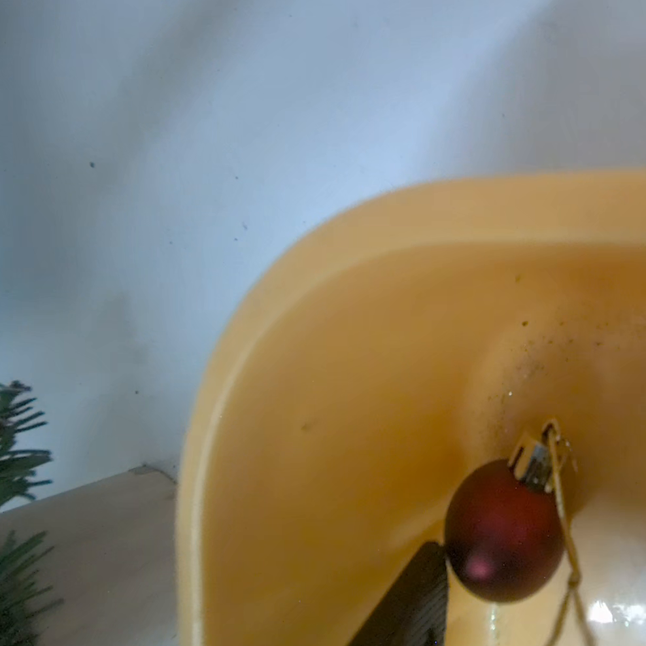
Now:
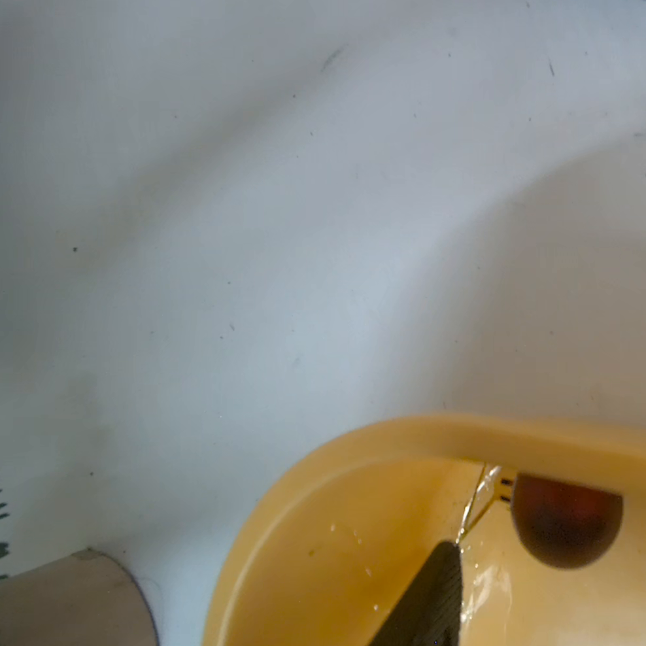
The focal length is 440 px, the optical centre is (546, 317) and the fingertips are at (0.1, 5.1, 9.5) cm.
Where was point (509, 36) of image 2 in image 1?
out of view
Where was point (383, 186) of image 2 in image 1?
[386, 34]
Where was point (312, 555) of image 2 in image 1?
[307, 430]
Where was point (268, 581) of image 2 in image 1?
[251, 459]
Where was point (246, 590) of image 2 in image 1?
[216, 464]
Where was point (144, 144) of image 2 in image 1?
[139, 34]
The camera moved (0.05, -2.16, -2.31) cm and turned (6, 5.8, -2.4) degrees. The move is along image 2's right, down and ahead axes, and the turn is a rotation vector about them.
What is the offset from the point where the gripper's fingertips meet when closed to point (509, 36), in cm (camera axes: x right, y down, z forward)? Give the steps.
In image 1: out of view, so can't triangulate
Depth ~ 13.5 cm
Right of the camera ~ -1.2 cm
Down from the camera ~ -8.1 cm
Offset = (right, down, depth) - fingertips = (-1.2, -8.1, 13.5) - (0.1, 5.1, 9.5) = (-1.3, -13.2, 4.0) cm
Is that point where the fingertips would close? no
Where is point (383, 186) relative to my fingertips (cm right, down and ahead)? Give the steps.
In image 1: (386, 34)
Lens distortion: small
With the camera's turn undone = (386, 34) rotated by (-6, -5.8, 2.4) degrees = (356, 78)
Parallax in y = 78 - 186 = -108 px
Pixels from centre = 78 - 317 = -239 px
Depth = (focal length * move down - pixels from centre * move ahead) / parallax = (440 * (-2.16) - (-239) * (-2.31)) / (-108) = (-950.4 - 552.09) / (-108) = -1502.49 / (-108) = 13.9 cm
Right of the camera ~ -5.2 cm
Down from the camera ~ -3.9 cm
Offset = (right, down, depth) - fingertips = (-5.2, -3.9, 13.9) - (0.1, 5.1, 9.5) = (-5.3, -9.0, 4.4) cm
Is that point where the fingertips would close? no
